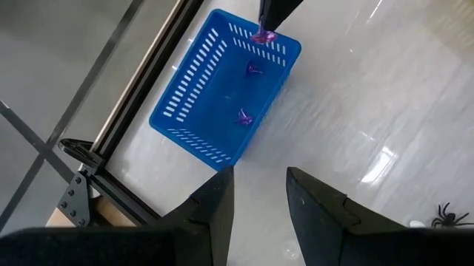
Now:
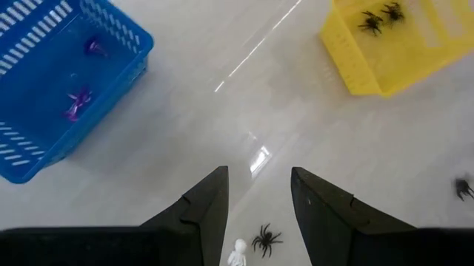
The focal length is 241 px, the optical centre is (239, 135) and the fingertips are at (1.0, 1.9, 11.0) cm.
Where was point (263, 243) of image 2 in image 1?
[445, 225]
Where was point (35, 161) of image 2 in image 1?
[225, 160]
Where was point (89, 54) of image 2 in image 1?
[247, 76]
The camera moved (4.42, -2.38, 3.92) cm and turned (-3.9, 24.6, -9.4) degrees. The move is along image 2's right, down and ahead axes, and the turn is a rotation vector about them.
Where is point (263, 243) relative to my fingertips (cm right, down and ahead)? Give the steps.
In image 1: (445, 225)
Lens distortion: small
Without the rotation = (445, 225) rotated by (3.9, -24.6, 9.4) degrees = (294, 209)
Shift in y = 209 - 243 = -34 px
Pixels from centre = 209 - 135 = 74 px
Depth = (focal length * move down - pixels from centre * move ahead) / shift = (241 * (-2.38) - 74 * 3.92) / (-34) = (-573.58 - 290.08) / (-34) = -863.66 / (-34) = 25.4 cm
Right of the camera = (x - centre x) * depth / focal length = (263 - 239) * 25.4 / 241 = 2.5 cm
Down from the camera = (y - centre y) * depth / focal length = (243 - 135) * 25.4 / 241 = 11.4 cm
Offset = (right, down, depth) - fingertips = (2.5, 11.4, 25.4) - (1.0, 1.9, 11.0) = (1.5, 9.5, 14.4) cm
If I closed now, would that point be between the fingertips? no
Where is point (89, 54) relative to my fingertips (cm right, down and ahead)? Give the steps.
In image 1: (247, 76)
Lens distortion: small
Without the rotation = (247, 76) rotated by (3.9, -24.6, 9.4) degrees = (150, 46)
Shift in x = 150 - 89 = 61 px
Pixels from centre = 150 - 239 = -89 px
Depth = (focal length * move right - pixels from centre * move ahead) / shift = (241 * 4.42 - (-89) * 3.92) / 61 = (1065.22 - (-348.88)) / 61 = 1414.1 / 61 = 23.2 cm
Right of the camera: about -14.6 cm
Down from the camera: about -8.0 cm
Offset = (right, down, depth) - fingertips = (-14.6, -8.0, 23.2) - (1.0, 1.9, 11.0) = (-15.6, -9.9, 12.2) cm
If I closed now, would that point be between the fingertips? no
